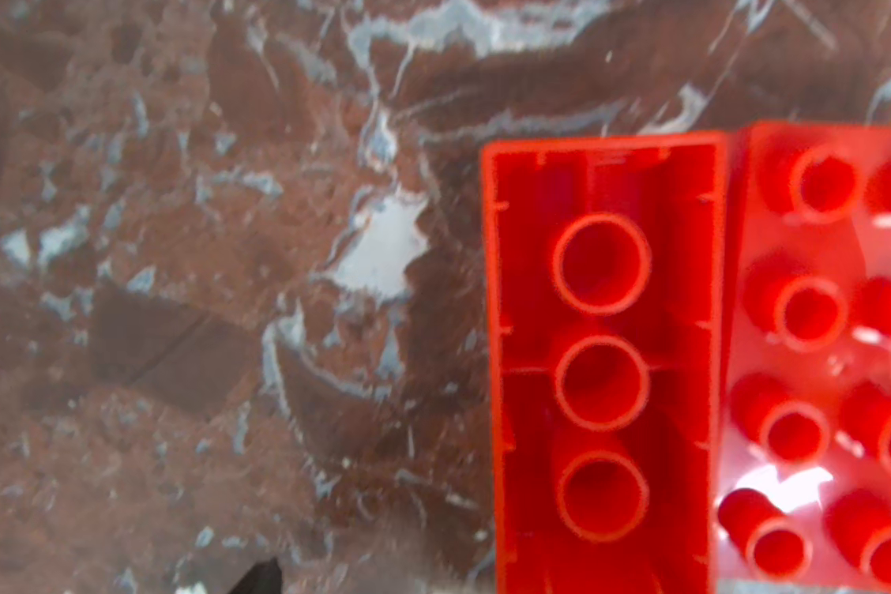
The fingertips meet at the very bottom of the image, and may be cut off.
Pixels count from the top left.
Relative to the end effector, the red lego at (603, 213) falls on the right.
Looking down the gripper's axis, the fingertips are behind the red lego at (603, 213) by 6 mm.
